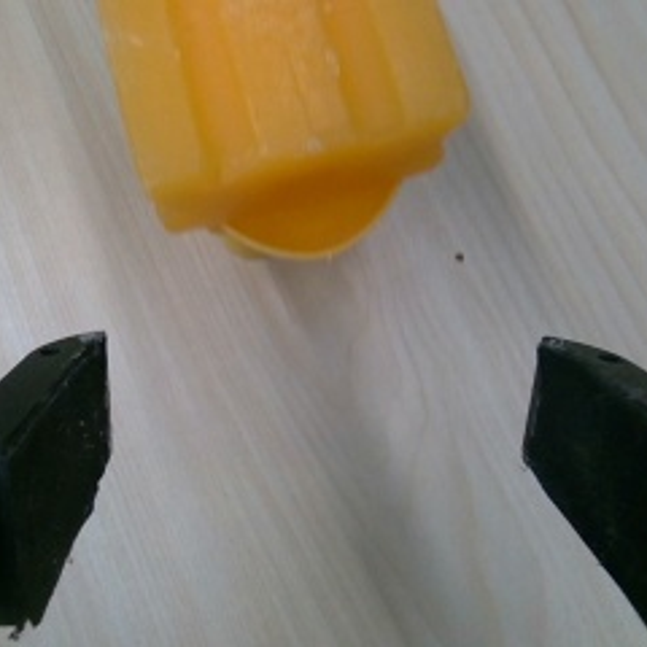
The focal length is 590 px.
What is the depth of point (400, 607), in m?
0.18
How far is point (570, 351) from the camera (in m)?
0.09
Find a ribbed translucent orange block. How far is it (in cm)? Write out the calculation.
Position in the image: (295, 98)
Edges: (128, 129), (451, 129)
Size in the image = 451 − 128 = 323 px
Physical size ≈ 6.8 cm
Distance from the camera = focal length × physical size ÷ size in the image = 590 × 6.8 ÷ 323 = 12.4 cm
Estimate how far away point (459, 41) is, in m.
0.21
